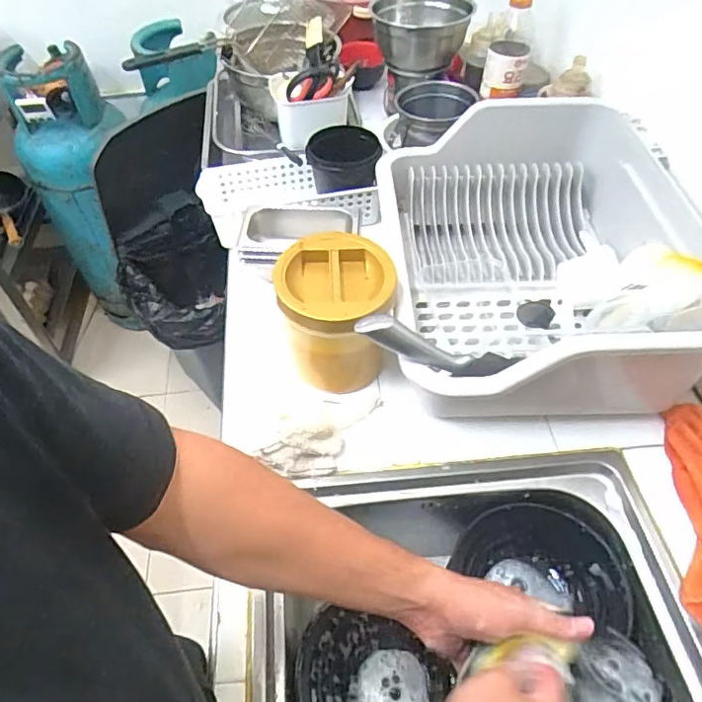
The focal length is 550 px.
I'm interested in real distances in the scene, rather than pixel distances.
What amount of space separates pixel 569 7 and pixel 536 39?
0.200ft

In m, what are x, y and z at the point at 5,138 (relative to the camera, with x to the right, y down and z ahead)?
(-0.960, -0.590, 1.462)

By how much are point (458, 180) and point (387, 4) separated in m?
0.426

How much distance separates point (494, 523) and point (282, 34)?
3.140 feet

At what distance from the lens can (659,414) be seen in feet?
2.199

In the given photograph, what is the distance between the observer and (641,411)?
65.1 cm

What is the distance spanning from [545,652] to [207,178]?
784 millimetres

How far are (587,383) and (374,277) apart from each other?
26.0 centimetres

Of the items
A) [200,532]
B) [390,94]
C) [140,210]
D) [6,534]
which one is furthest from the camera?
[140,210]

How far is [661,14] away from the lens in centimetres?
94.5

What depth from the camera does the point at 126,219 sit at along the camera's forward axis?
1.343 m

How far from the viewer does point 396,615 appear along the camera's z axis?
46.7 centimetres

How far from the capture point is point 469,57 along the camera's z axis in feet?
3.262

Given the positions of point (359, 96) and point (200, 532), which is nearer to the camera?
point (200, 532)

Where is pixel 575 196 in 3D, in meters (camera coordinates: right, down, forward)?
(0.336, -0.232, 0.833)

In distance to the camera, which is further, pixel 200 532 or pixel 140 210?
pixel 140 210

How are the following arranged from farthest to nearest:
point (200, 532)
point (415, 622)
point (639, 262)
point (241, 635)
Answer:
1. point (639, 262)
2. point (241, 635)
3. point (415, 622)
4. point (200, 532)

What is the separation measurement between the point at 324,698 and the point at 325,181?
682mm

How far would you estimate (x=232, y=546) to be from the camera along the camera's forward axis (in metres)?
0.411

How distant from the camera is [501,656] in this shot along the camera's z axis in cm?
46.0

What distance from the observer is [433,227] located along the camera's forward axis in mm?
857

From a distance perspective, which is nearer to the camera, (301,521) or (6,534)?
(6,534)

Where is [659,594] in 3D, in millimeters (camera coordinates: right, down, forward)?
(313, 248, 584)
